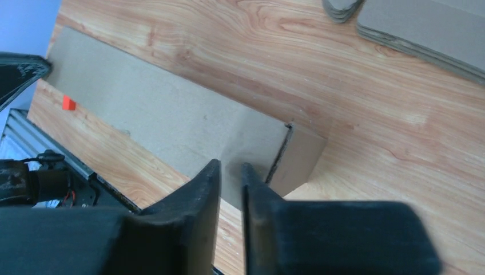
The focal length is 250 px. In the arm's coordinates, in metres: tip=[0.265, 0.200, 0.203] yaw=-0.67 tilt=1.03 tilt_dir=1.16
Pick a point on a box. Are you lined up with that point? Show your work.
Box: pixel (160, 120)
Going straight down, the gripper lands at: (232, 165)
Offset right in the image: about -0.058 m
Offset up in the image: about 0.033 m
Image right, in the arm's axes = (cos(yaw), sin(yaw)) = (cos(-0.67), sin(-0.67)) = (0.784, -0.621)
Image up, in the arm's axes = (-sin(yaw), cos(yaw)) = (0.621, 0.784)
Move = offset right * image right + offset up * image up = -0.058 * (0.784, -0.621) + 0.033 * (0.621, 0.784) = (-0.025, 0.062) m
Target = tip + move = (0.265, 0.200) + (-0.025, 0.062) = (0.240, 0.262) m
Length of the move = sqrt((-0.025)^2 + 0.062^2) = 0.067 m
Lined up (within 0.02 m)? 0.067 >= 0.02, so no
